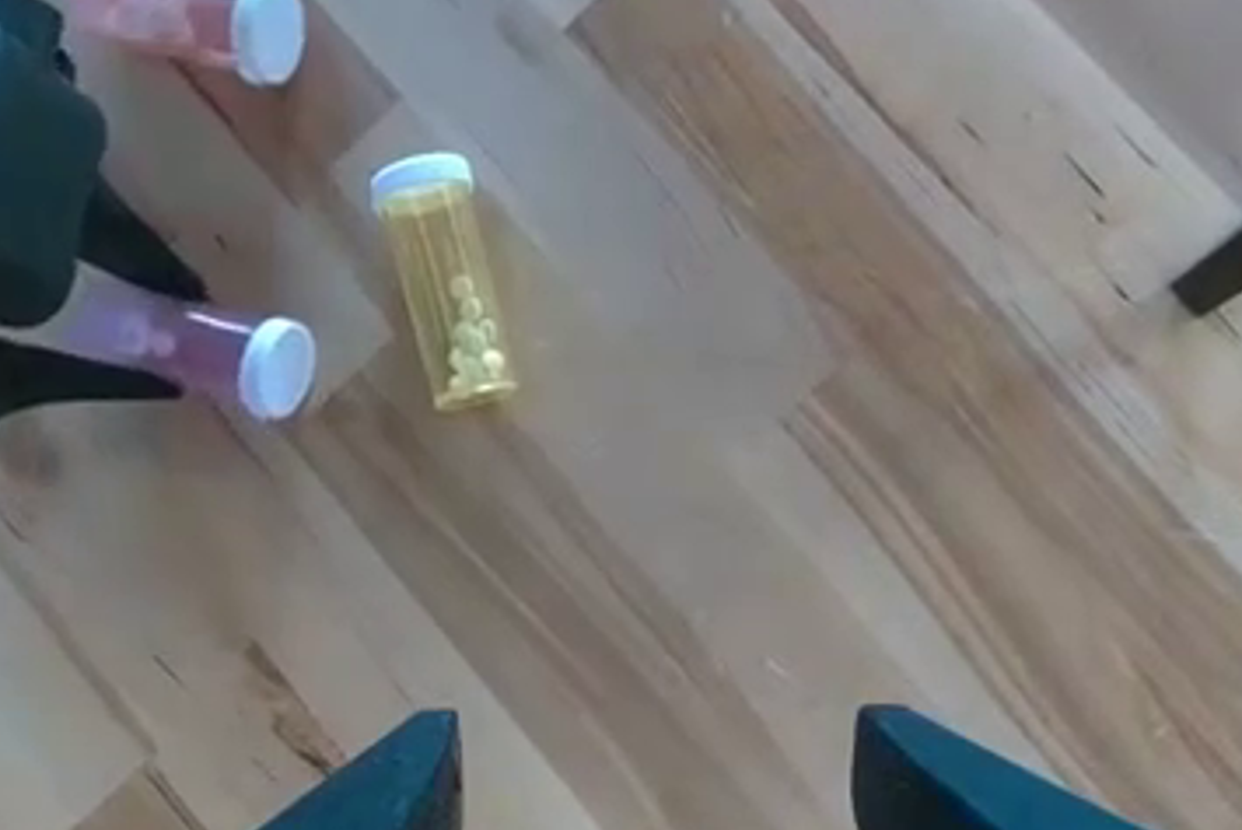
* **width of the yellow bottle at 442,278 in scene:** 2.4 centimeters
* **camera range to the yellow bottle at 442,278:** 30.8 centimeters
